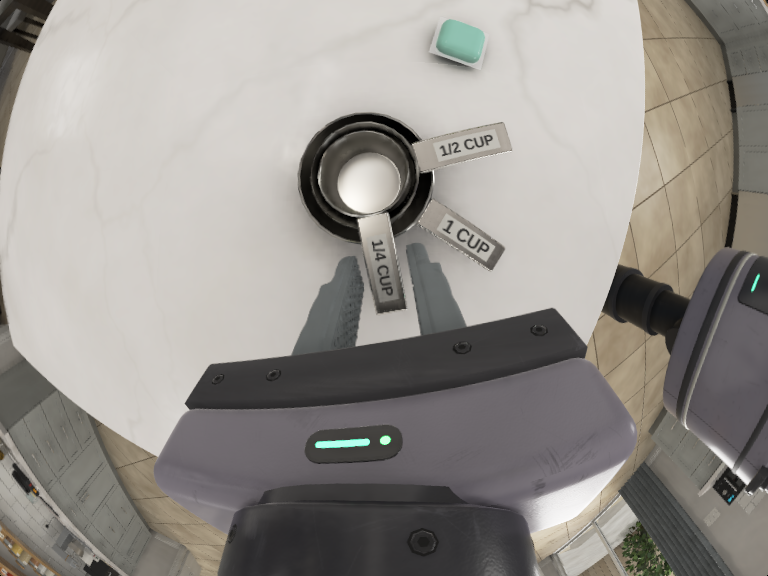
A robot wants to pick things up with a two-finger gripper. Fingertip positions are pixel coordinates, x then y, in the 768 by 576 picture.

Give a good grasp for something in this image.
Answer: [[420, 37], [490, 59]]

